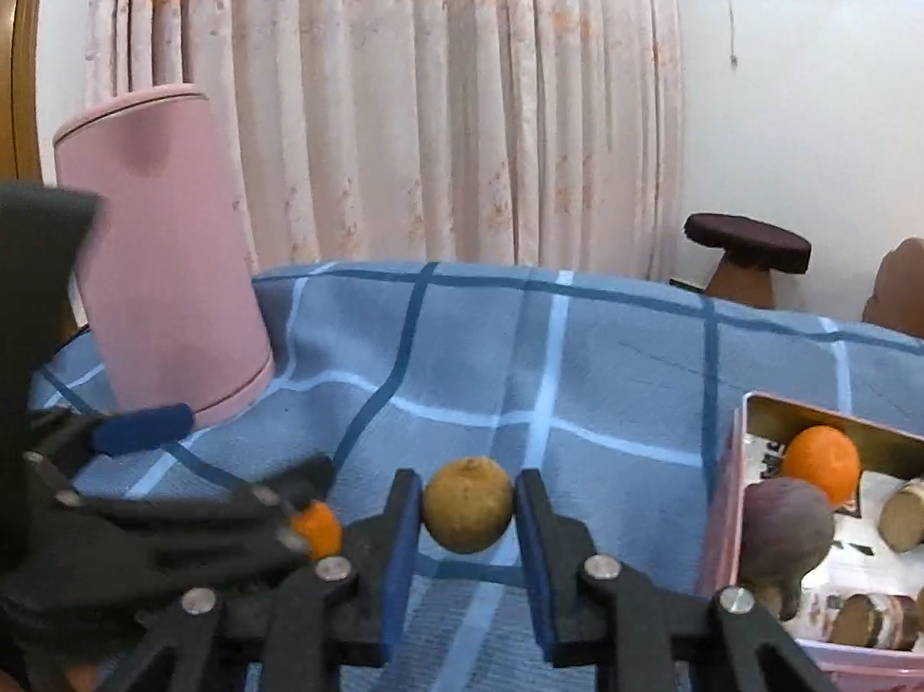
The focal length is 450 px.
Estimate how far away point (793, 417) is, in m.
0.20
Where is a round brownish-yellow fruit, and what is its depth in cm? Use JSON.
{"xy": [467, 512], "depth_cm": 10.9}
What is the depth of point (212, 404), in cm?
27.2
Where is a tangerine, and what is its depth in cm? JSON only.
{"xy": [821, 456], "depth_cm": 16.9}
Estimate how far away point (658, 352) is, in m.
0.27
